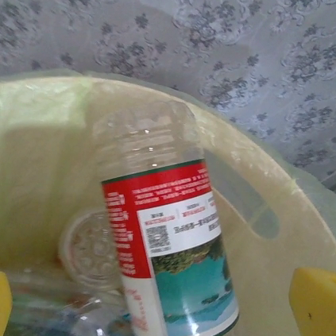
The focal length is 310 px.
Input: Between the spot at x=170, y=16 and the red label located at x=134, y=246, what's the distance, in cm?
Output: 20.8
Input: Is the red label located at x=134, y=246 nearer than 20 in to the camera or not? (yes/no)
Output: Yes.
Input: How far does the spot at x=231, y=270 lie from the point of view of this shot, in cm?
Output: 25.2
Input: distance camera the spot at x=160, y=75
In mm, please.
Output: 326
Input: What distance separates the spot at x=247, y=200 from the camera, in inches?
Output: 9.0
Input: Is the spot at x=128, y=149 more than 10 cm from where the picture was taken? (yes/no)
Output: Yes.
